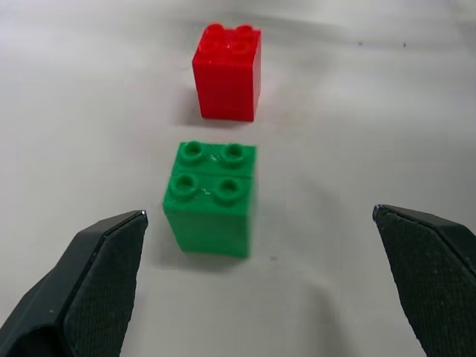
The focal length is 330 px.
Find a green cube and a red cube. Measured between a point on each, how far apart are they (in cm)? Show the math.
Green cube: pixel (208, 204), depth ≈ 11.2 cm
Red cube: pixel (227, 55), depth ≈ 15.5 cm
Gap in the image plane ≈ 7.0 cm
Depth gap = 15.5 - 11.2 = 4.3 cm
Straight-line distance = sqrt(gap in the image plane^2 + depth gap^2) = sqrt(7.0^2 + 4.3^2) = 8.2 cm
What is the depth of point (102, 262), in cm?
6.8
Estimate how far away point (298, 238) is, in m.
0.136
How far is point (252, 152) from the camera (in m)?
0.124
